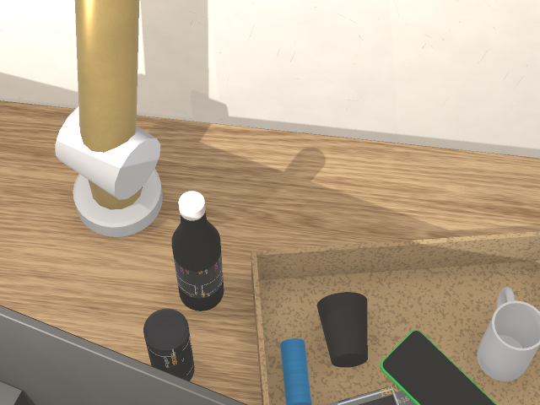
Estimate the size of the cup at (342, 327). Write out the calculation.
Actual span ≈ 9.4 cm
Edge pixels: (341, 293), (344, 367)
Span in the image = √((344 − 341)² + (367 − 293)²) = 74 px
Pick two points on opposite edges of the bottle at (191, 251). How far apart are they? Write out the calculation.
Actual span ≈ 5.8 cm
Edge pixels: (173, 254), (220, 247)
Span in the image = √((220 − 173)² + (254 − 247)²) = 48 px
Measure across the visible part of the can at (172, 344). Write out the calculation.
Actual span ≈ 5.0 cm
Edge pixels: (147, 349), (190, 342)
Span in the image = √((190 − 147)² + (349 − 342)²) = 44 px
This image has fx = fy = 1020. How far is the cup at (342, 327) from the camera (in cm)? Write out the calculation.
Depth = focal length × actual span ÷ span in the image = 1020 × 9.4 ÷ 74 = 129.6 cm
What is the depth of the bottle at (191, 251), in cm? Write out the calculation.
Depth = focal length × actual span ÷ span in the image = 1020 × 5.8 ÷ 48 = 123.2 cm
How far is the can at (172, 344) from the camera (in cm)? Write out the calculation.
Depth = focal length × actual span ÷ span in the image = 1020 × 5.0 ÷ 44 = 115.9 cm
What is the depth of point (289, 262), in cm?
133.9
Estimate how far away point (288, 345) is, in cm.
129.4
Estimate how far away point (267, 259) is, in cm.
132.6
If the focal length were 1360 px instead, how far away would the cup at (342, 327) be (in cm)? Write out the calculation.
Depth = focal length × actual span ÷ span in the image = 1360 × 9.4 ÷ 74 = 172.8 cm
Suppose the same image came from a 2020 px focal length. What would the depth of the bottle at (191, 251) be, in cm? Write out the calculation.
Depth = focal length × actual span ÷ span in the image = 2020 × 5.8 ÷ 48 = 244.1 cm
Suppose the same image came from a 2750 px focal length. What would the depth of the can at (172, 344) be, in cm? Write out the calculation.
Depth = focal length × actual span ÷ span in the image = 2750 × 5.0 ÷ 44 = 312.5 cm
